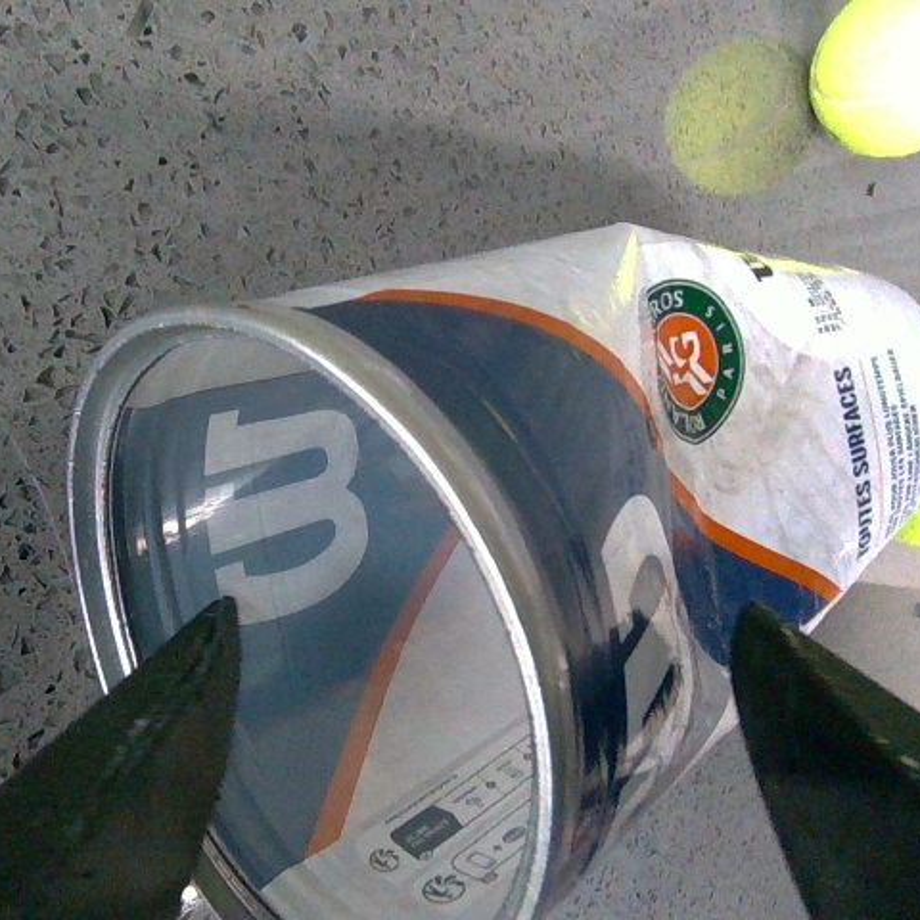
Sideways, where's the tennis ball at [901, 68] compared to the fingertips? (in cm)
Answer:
About 18.0cm to the right, I think.
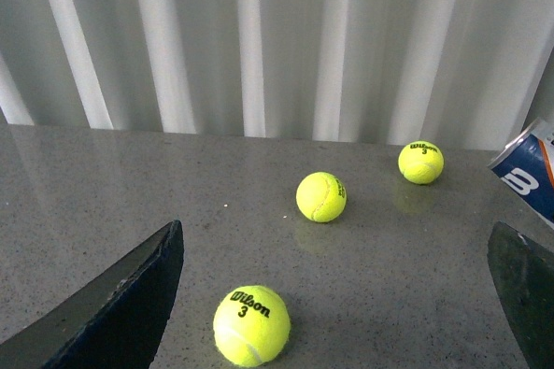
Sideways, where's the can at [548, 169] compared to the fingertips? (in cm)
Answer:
About 18.6cm to the right, I think.
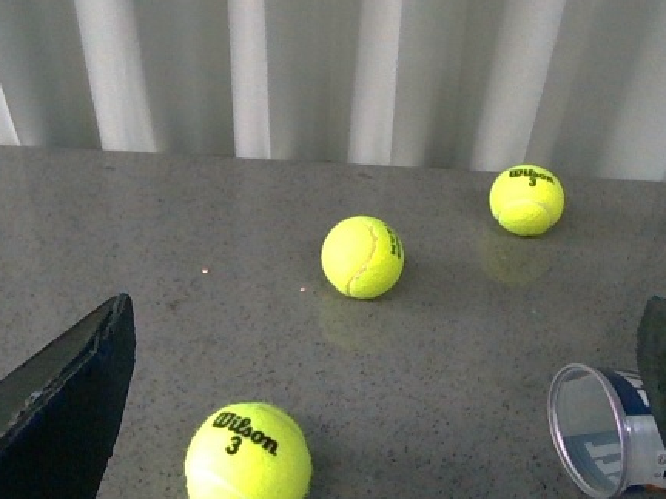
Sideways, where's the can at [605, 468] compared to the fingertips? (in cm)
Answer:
About 16.6cm to the right, I think.
